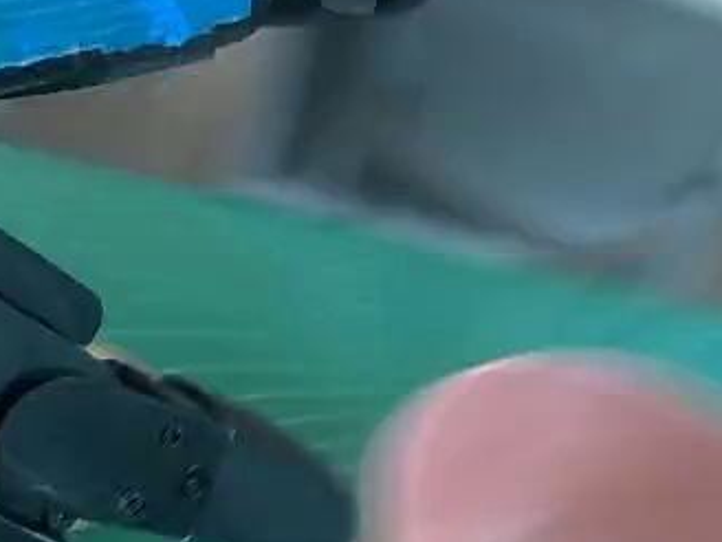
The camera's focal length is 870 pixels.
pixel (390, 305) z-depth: 51.6 centimeters
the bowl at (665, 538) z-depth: 38.7 centimeters
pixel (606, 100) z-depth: 108.8 centimeters
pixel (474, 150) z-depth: 118.0 centimeters
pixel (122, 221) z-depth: 49.8 centimeters
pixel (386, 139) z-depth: 122.9 centimeters
